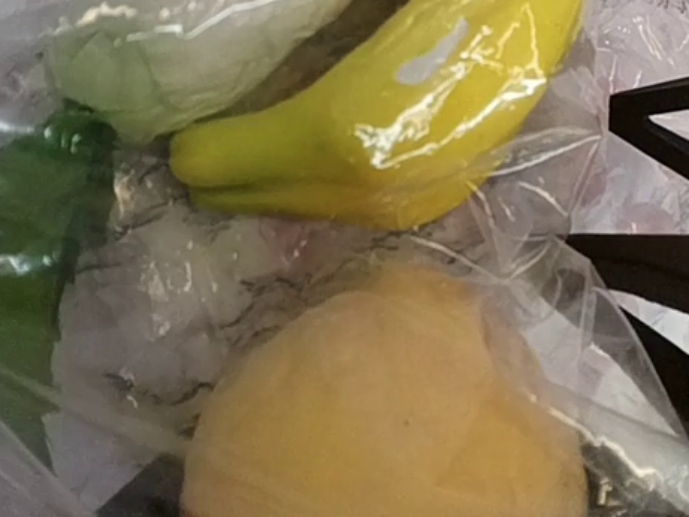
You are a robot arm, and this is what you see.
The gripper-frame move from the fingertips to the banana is 0.0 in to the right, 2.4 in up and 0.6 in forward.
